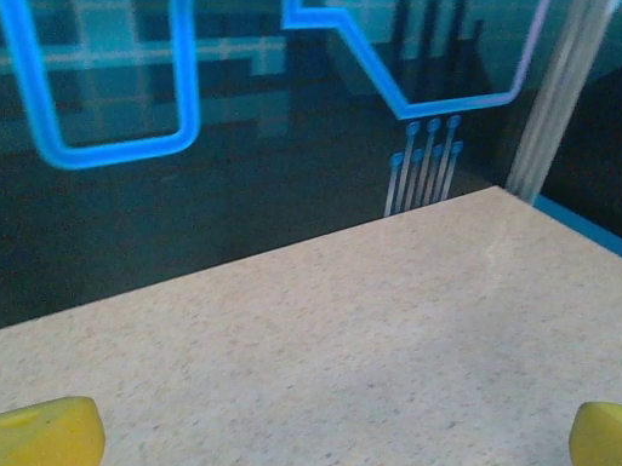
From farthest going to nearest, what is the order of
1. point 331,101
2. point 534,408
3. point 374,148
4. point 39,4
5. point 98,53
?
1. point 374,148
2. point 331,101
3. point 534,408
4. point 98,53
5. point 39,4

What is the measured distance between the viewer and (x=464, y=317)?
49.2 cm

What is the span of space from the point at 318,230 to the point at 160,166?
220 millimetres

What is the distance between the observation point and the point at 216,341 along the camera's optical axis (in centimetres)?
44.0

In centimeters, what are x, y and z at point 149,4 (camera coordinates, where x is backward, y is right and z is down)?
(-37.3, -12.4, -17.6)

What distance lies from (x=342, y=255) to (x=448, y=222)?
18.1 centimetres

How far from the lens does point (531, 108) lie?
706mm

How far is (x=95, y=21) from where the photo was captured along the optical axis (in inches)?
14.18

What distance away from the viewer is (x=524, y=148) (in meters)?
0.74

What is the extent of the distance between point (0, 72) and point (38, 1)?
5.6 centimetres

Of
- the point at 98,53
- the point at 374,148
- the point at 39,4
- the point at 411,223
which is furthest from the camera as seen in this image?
the point at 411,223

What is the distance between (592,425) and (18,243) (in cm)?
44.4

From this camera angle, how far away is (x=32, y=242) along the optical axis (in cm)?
41.3

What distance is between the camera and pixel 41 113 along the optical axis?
1.216ft

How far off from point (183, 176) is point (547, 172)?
1.896 feet

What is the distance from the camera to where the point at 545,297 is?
53.1cm

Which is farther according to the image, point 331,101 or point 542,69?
point 542,69

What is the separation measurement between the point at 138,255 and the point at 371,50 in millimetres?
321

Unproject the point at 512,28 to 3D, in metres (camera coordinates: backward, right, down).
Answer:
(-0.598, 0.256, -0.260)

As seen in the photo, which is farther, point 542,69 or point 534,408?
point 542,69

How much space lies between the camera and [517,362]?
0.44 m

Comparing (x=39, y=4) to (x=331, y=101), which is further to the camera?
(x=331, y=101)

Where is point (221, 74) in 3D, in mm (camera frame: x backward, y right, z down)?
(-431, -80, -142)
